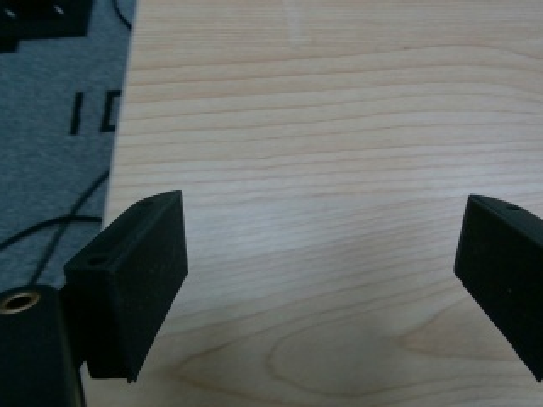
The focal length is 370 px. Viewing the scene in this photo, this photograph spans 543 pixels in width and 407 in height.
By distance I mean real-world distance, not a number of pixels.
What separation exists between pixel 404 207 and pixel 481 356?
5.5cm

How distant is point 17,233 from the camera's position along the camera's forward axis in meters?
0.877

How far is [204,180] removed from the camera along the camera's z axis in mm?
146

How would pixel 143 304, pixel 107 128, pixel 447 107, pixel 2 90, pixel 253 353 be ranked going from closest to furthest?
pixel 143 304
pixel 253 353
pixel 447 107
pixel 107 128
pixel 2 90

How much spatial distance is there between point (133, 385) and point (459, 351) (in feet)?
0.331

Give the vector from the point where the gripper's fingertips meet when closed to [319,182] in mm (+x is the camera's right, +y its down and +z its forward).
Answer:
(4, -16, 31)

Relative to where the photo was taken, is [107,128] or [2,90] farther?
[2,90]

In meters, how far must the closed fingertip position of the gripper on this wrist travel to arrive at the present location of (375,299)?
0.033

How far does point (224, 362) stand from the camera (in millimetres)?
114

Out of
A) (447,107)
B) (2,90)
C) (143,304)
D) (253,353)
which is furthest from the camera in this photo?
(2,90)

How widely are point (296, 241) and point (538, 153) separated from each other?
0.109m

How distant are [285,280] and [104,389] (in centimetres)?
6.1

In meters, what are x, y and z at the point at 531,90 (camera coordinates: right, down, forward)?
(0.121, -0.052, 0.164)

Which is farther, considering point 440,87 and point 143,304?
point 440,87

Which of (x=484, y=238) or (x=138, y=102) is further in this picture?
(x=138, y=102)

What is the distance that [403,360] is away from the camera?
113mm

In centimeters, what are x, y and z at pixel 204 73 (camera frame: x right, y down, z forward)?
(-3.1, -6.1, 17.4)

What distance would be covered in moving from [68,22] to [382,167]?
1413 mm

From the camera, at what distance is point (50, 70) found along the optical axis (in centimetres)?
112.6

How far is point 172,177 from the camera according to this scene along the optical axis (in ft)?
0.482

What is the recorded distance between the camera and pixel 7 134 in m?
1.016

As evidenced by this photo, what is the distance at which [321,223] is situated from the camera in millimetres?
136

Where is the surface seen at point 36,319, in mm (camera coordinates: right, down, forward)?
(-37, 19, 60)

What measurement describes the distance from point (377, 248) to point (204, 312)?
0.064m

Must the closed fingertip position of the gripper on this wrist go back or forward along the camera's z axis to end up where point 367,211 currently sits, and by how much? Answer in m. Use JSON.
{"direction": "forward", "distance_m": 0.024}

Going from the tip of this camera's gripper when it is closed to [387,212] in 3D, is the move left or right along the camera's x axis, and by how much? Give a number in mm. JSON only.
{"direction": "right", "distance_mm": 29}

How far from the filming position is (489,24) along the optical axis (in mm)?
187
